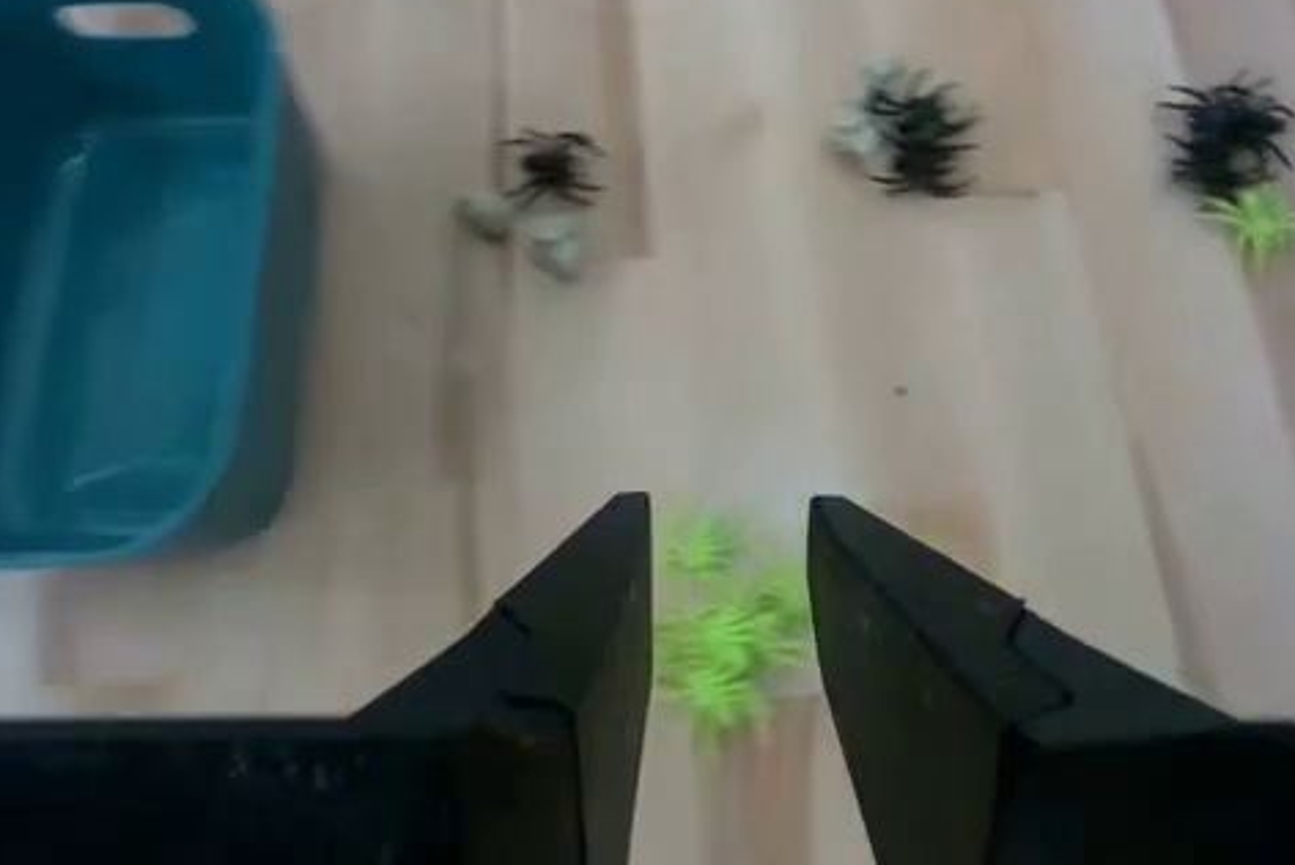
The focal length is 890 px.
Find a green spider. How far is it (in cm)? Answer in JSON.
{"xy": [1257, 218], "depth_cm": 26.7}
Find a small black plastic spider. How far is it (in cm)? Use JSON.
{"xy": [555, 177], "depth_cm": 27.4}
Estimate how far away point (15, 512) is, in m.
0.239
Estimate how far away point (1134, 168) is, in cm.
27.5
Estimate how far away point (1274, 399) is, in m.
0.254
